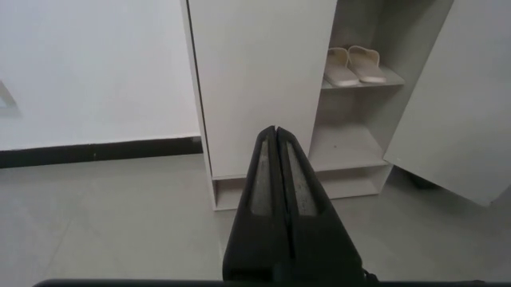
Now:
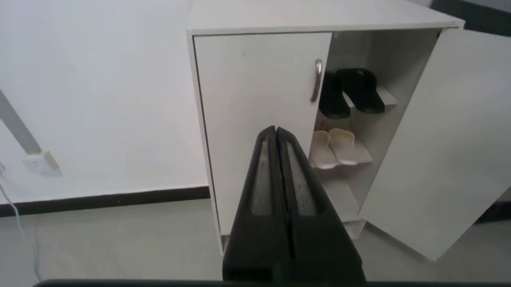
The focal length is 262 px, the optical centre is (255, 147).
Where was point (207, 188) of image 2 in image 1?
[198, 138]
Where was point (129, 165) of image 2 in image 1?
[103, 104]
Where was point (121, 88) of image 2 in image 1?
out of view
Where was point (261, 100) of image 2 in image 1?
out of view
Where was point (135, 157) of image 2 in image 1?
[110, 93]
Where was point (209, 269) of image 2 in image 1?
[201, 227]
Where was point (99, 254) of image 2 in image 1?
[64, 213]
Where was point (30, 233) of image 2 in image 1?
out of view
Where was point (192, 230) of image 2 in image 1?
[180, 186]
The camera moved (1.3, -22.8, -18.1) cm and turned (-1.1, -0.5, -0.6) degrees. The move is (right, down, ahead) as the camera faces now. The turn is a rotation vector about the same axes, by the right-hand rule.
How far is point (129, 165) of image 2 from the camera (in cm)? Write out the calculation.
In image 1: (103, 104)
Lens distortion: small
With the camera's turn undone = (103, 104) rotated by (1.1, 0.5, 0.6) degrees = (106, 97)
Parallax in y = 97 − 165 = -68 px
Pixels from centre = 97 − 147 = -50 px
Depth = (focal length × move down − pixels from centre × move ahead) / parallax = (262 × (-22.8) − (-50) × (-18.1)) / (-68) = (-5973.6 − 905) / (-68) = -6878.6 / (-68) = 101.2 cm
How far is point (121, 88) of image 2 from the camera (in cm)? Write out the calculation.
In image 1: out of view, so can't triangulate
Estimated depth ≈ 81.2 cm
